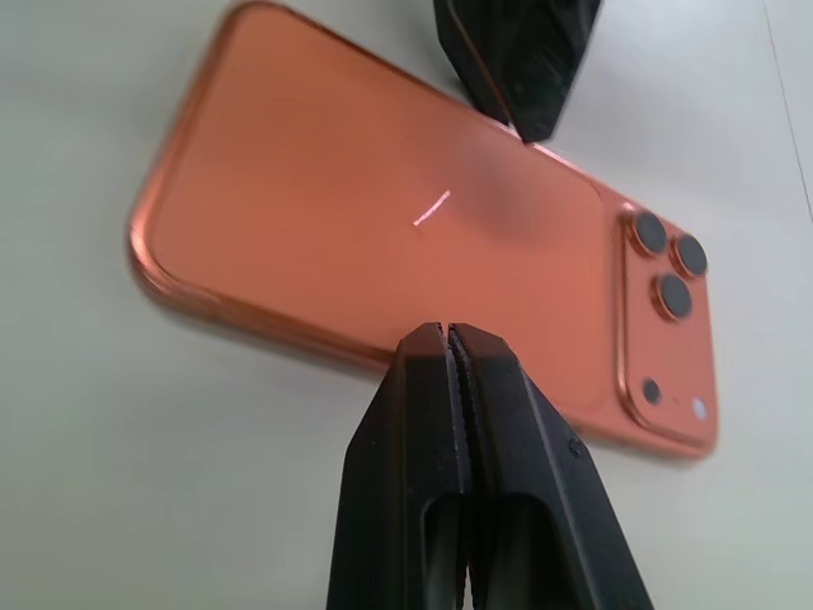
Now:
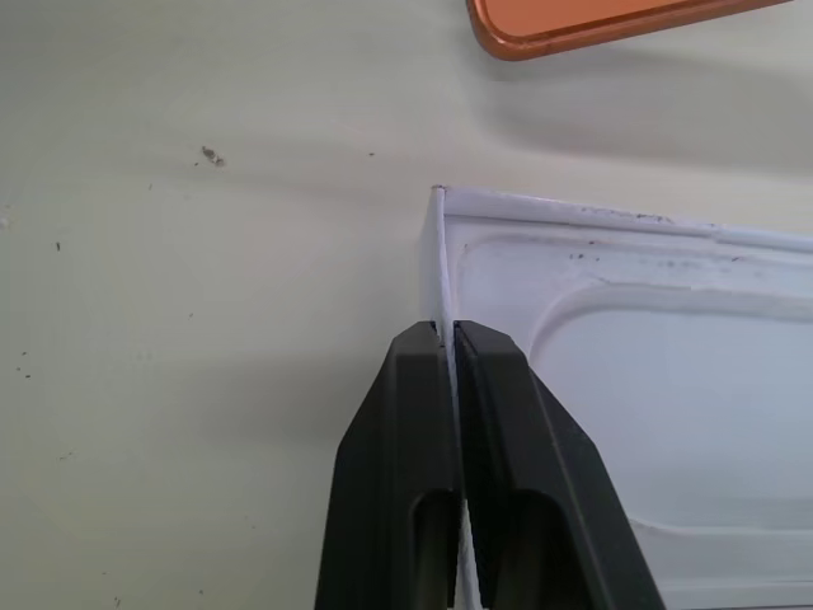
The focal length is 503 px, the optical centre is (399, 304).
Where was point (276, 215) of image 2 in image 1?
out of view
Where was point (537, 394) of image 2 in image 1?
on the gripper
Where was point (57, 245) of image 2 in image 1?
out of view
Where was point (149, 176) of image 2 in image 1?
out of view
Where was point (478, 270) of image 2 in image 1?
out of view
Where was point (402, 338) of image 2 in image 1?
on the gripper
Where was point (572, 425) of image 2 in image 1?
on the gripper
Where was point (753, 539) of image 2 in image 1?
out of view
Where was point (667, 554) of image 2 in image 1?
out of view
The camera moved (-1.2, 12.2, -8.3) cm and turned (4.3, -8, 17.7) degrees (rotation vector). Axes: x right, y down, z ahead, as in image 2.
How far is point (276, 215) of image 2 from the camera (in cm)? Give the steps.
Match in image 1: out of view, so can't triangulate
Depth by eye ≈ 13.1 cm
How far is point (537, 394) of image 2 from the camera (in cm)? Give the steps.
Match in image 1: it moves with the camera, so can't triangulate
Depth by eye ≈ 7.0 cm
